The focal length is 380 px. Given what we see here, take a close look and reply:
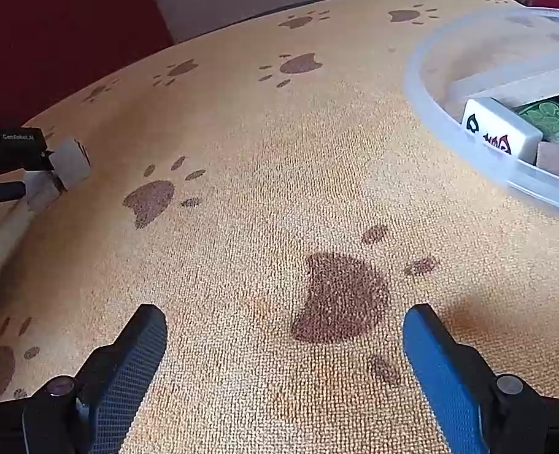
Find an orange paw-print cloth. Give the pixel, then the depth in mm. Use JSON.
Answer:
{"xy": [261, 169], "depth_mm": 223}

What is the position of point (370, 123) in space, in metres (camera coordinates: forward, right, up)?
(0.222, 0.056, 0.063)

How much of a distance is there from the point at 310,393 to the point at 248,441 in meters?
0.029

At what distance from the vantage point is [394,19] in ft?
1.109

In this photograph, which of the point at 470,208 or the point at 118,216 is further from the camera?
the point at 118,216

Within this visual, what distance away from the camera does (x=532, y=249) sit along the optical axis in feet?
0.433

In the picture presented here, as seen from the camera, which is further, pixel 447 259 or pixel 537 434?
pixel 447 259

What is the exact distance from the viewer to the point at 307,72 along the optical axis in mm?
297

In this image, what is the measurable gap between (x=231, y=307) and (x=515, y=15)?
302 millimetres

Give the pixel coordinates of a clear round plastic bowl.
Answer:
(420, 64)

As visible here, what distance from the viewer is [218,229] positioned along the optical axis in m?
0.198

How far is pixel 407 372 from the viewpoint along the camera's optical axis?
12.0 centimetres

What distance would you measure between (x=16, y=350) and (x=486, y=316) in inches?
9.73

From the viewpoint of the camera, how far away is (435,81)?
0.770 feet

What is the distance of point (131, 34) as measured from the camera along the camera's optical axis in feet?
3.551

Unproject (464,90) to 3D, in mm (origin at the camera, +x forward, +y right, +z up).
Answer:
(189, 106, 78)

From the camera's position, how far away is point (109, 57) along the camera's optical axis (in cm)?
93.1

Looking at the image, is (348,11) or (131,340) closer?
(131,340)

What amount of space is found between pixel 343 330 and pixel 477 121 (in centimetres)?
11.4
